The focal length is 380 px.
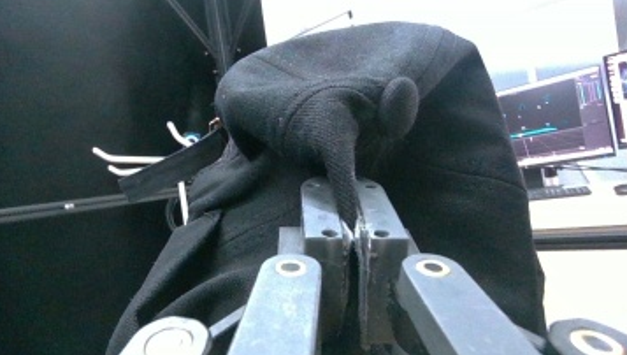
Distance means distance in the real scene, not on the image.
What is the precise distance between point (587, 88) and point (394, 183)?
1734 millimetres

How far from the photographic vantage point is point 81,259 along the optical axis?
1.29 metres

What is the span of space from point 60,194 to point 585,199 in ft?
5.88

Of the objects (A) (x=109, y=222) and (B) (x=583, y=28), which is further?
(B) (x=583, y=28)

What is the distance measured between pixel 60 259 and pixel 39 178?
0.903ft

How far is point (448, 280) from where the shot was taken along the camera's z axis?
6.9 cm

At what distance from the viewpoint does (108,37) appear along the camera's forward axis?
4.584 feet

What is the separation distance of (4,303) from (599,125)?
7.099 feet

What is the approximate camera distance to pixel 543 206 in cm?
136.5

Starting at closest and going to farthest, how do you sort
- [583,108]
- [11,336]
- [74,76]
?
[11,336] → [74,76] → [583,108]

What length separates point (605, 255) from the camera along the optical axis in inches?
36.29

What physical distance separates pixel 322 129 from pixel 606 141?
178.4cm

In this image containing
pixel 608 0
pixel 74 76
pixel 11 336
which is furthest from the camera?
pixel 608 0

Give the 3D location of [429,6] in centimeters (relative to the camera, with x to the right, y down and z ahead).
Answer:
(55.3, -81.7, 183.8)

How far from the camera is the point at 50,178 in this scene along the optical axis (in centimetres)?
122.1

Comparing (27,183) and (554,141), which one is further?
(554,141)

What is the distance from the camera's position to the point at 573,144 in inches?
61.00

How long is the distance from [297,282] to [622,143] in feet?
5.93

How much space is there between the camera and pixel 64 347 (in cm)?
123.4

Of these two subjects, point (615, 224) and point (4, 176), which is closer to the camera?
point (615, 224)

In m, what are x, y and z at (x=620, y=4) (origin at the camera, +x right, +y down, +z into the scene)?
(1.358, -0.764, 1.719)

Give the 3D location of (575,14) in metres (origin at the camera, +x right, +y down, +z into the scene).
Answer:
(1.198, -0.744, 1.772)

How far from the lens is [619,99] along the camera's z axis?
57.21 inches
